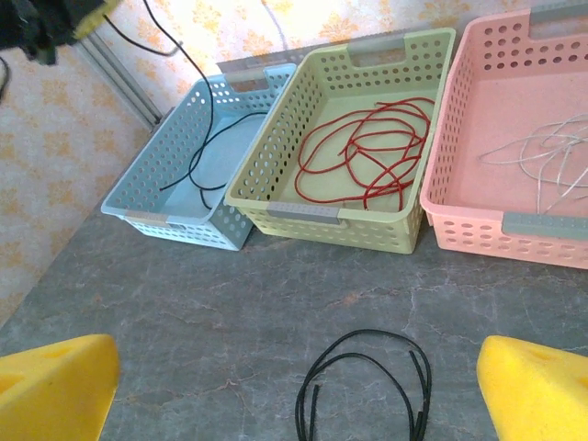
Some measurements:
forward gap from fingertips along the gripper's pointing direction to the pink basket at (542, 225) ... 15.8 centimeters
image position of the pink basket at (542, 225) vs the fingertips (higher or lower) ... Higher
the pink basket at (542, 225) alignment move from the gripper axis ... Right 17.5 centimeters, down 4.4 centimeters
